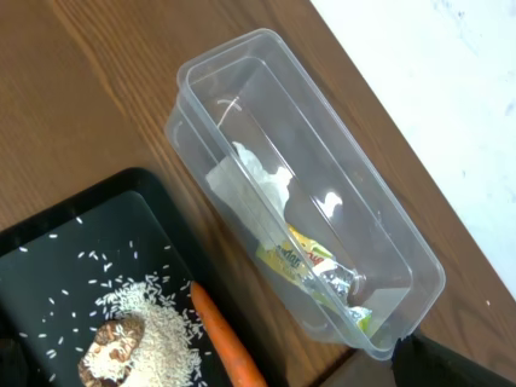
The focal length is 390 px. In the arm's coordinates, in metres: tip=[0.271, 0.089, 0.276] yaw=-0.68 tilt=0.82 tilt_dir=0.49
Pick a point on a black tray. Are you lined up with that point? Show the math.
Black tray: at (7, 278)
Spot straight below the gripper: (82, 338)
Error right in the image ≈ -0.067 m
Error up in the image ≈ 0.048 m
Image right, in the arm's axes = (cos(yaw), sin(yaw)) = (cos(-0.68), sin(-0.68)) = (0.778, -0.629)
Image up, in the arm's axes = (-sin(yaw), cos(yaw)) = (0.629, 0.778)
Move = error right × image right + error up × image up = -0.067 × (0.778, -0.629) + 0.048 × (0.629, 0.778) = (-0.022, 0.079) m
Goal = tip + move = (0.271, 0.089) + (-0.022, 0.079) = (0.249, 0.168) m
Length of the move = √((-0.022)² + 0.079²) = 0.082 m
Lined up (within 0.02 m)? 0.082 ≥ 0.02, so no
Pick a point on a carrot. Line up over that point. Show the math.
Carrot: at (247, 379)
Spot straight below the gripper: (82, 338)
Error right in the image ≈ 0.148 m
Error up in the image ≈ -0.036 m
Image right, in the arm's axes = (cos(yaw), sin(yaw)) = (cos(-0.68), sin(-0.68)) = (0.778, -0.629)
Image up, in the arm's axes = (-sin(yaw), cos(yaw)) = (0.629, 0.778)
Move = error right × image right + error up × image up = 0.148 × (0.778, -0.629) + (-0.036) × (0.629, 0.778) = (0.092, -0.121) m
Goal = tip + move = (0.271, 0.089) + (0.092, -0.121) = (0.363, -0.032) m
Length of the move = √(0.092² + (-0.121)²) = 0.152 m
Lined up before moving (within 0.02 m)? 0.152 ≥ 0.02, so no
